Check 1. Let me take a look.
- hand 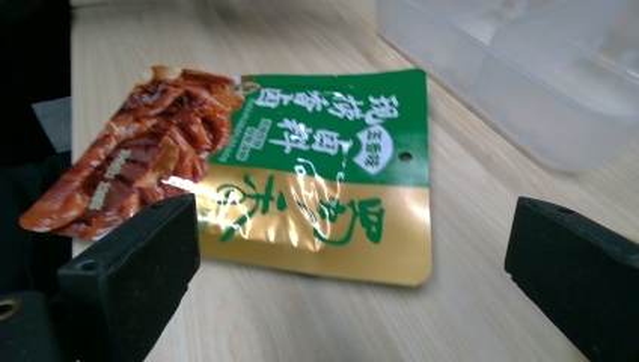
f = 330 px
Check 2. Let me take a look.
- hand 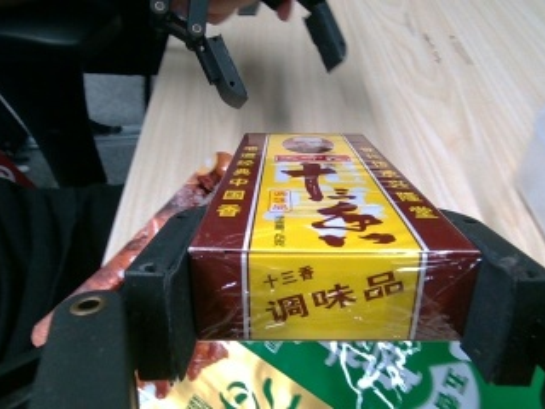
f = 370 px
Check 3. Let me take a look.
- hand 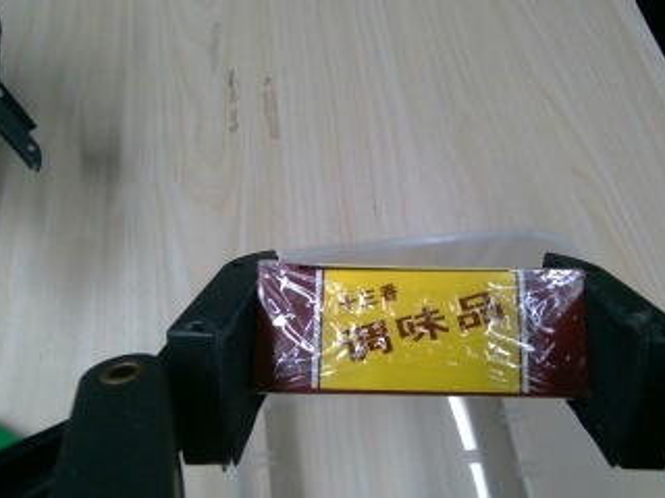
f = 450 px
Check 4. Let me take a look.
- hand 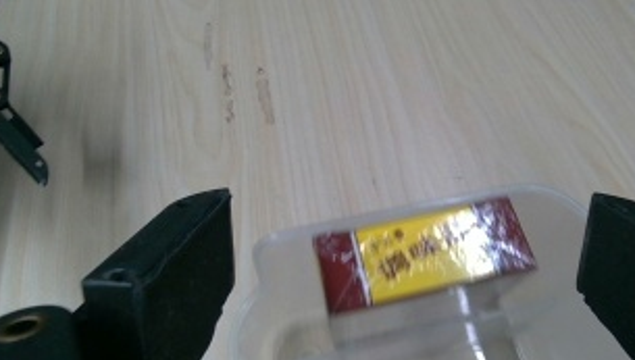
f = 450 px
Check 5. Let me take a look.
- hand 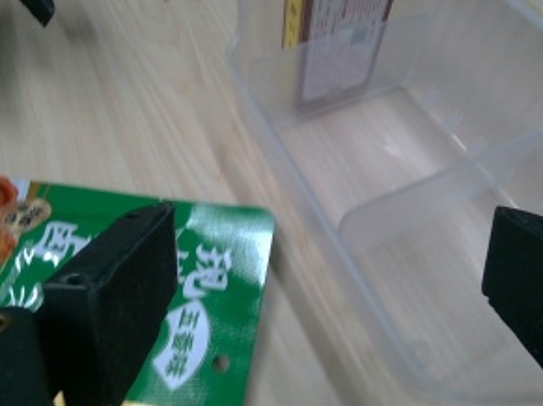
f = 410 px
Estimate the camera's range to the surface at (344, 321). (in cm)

21.1 cm.

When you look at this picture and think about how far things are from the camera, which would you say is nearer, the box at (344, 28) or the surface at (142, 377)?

The surface at (142, 377).

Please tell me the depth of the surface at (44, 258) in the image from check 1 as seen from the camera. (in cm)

23.4 cm.

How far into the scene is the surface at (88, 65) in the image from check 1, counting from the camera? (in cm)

30.9 cm.

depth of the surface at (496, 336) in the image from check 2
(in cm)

7.0 cm.

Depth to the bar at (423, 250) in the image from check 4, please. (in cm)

12.2 cm.

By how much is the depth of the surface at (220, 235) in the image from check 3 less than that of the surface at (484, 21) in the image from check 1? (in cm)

4.8 cm.

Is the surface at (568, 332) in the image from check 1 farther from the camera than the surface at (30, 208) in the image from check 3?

No.

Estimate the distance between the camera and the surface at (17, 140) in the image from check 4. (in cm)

23.3 cm.

